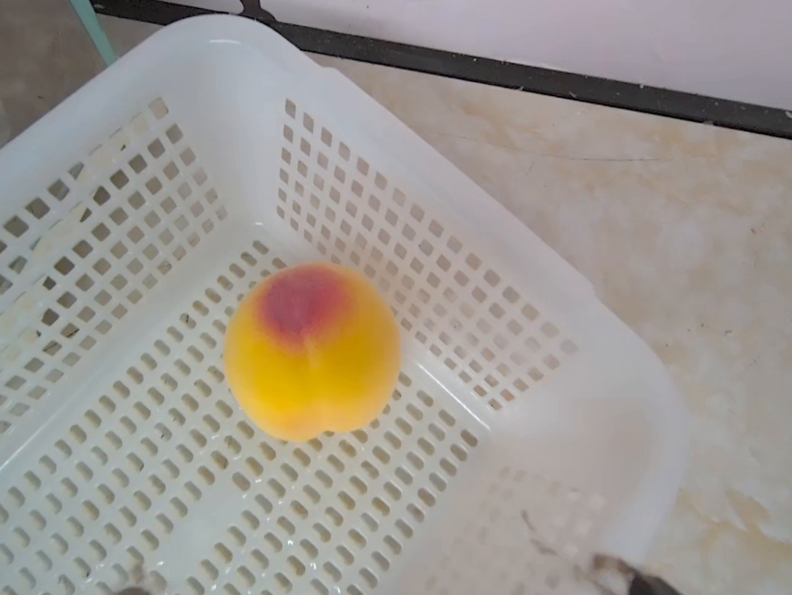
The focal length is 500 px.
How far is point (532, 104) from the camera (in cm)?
34.3
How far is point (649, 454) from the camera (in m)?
0.184
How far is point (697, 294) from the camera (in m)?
0.319
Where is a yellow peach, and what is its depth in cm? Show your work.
Pixel: (314, 336)
Edges: (226, 369), (399, 332)
Apparent size = sqrt((399 - 226)^2 + (369 - 332)^2) = 177 px
Physical size: about 7.9 cm
Depth = focal length * physical size / apparent size = 500 * 7.9 / 177 = 22.3 cm
